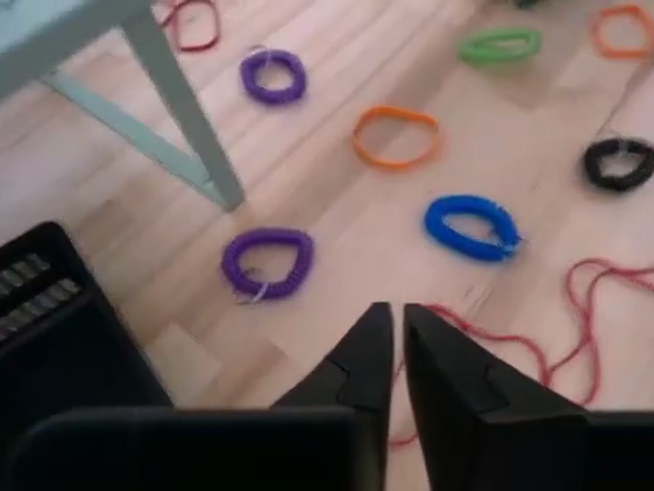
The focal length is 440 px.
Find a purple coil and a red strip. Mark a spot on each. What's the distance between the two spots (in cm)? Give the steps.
Purple coil: pixel (256, 237), depth ≈ 26.9 cm
Red strip: pixel (635, 274), depth ≈ 26.6 cm
Difference across the image ≈ 23.1 cm
Depth difference = 26.9 − 26.6 = 0.3 cm
Distance = √(difference across the image² + depth difference²) = √(23.1² + 0.3²) = 23.1 cm
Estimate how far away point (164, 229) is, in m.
0.28
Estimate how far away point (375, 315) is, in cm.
9.6
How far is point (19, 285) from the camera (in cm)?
22.9
